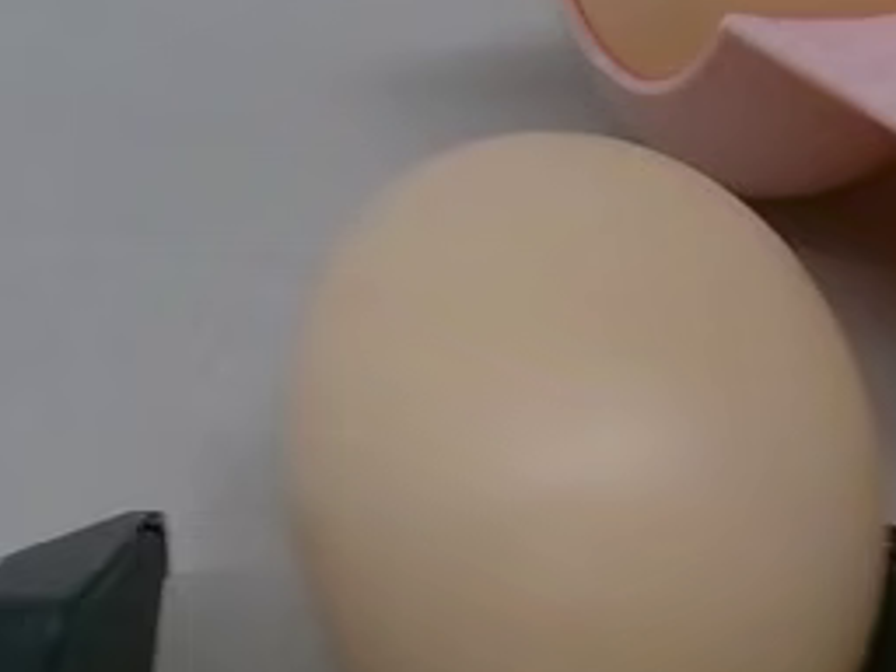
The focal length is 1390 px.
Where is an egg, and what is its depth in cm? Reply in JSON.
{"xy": [582, 460], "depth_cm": 7.9}
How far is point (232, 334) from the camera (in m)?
0.12
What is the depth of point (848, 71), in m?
0.10
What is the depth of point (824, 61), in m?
0.10
